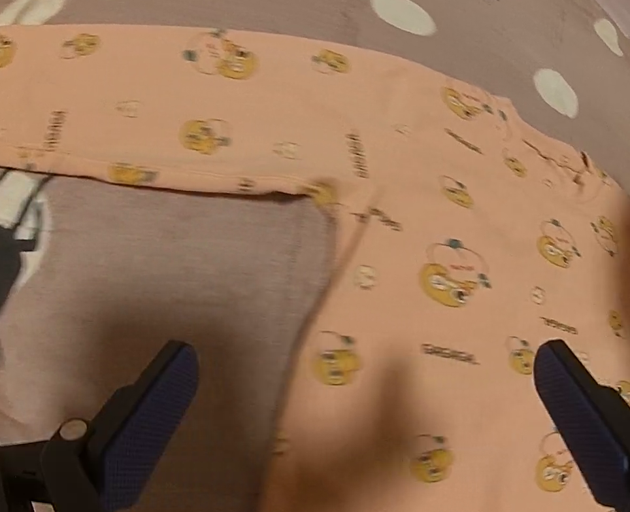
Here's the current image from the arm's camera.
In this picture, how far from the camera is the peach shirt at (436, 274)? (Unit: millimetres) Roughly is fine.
214mm.
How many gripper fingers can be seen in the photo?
There are two gripper fingers.
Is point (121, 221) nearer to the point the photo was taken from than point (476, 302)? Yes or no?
Yes.
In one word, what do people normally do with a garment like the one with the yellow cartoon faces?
Wear
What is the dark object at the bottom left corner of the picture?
It is one of the gripper's fingers, black with a dark blue pad.
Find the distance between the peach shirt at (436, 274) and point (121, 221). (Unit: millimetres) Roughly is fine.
165mm.
